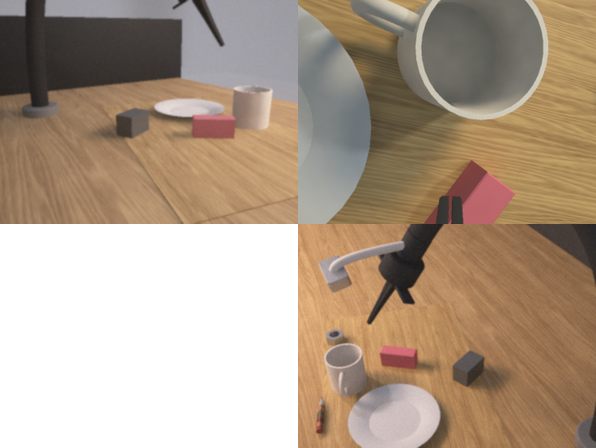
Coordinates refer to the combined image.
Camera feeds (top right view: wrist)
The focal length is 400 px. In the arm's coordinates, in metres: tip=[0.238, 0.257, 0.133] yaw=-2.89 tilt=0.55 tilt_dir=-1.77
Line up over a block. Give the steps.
Block: pixel (476, 211)
Going straight down, the gripper lands at: (392, 127)
Error right in the picture ≈ 0.055 m
Error up in the picture ≈ -0.053 m
Picture right, in the arm's axes = (cos(yaw), sin(yaw)) = (cos(-2.89), sin(-2.89)) = (-0.969, -0.249)
Picture up, in the arm's axes = (-sin(yaw), cos(yaw)) = (0.249, -0.969)
Move = error right · picture right + error up · picture up = 0.055 · (-0.969, -0.249) + (-0.053) · (0.249, -0.969) = (-0.066, 0.038) m
Target = tip + move = (0.238, 0.257) + (-0.066, 0.038) = (0.172, 0.295) m
Length of the move = √((-0.066)² + 0.038²) = 0.076 m
Already lined up (within 0.02 m)? 0.076 ≥ 0.02, so no
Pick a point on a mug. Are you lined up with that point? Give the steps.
Mug: pixel (467, 45)
Going straight down, the gripper lands at: (392, 127)
Error right in the picture ≈ 0.054 m
Error up in the picture ≈ 0.061 m
Picture right, in the arm's axes = (cos(yaw), sin(yaw)) = (cos(-2.89), sin(-2.89)) = (-0.969, -0.249)
Picture up, in the arm's axes = (-sin(yaw), cos(yaw)) = (0.249, -0.969)
Move = error right · picture right + error up · picture up = 0.054 · (-0.969, -0.249) + 0.061 · (0.249, -0.969) = (-0.037, -0.073) m
Target = tip + move = (0.238, 0.257) + (-0.037, -0.073) = (0.201, 0.184) m
Length of the move = √((-0.037)² + (-0.073)²) = 0.082 m
Lined up (within 0.02 m)? 0.082 ≥ 0.02, so no
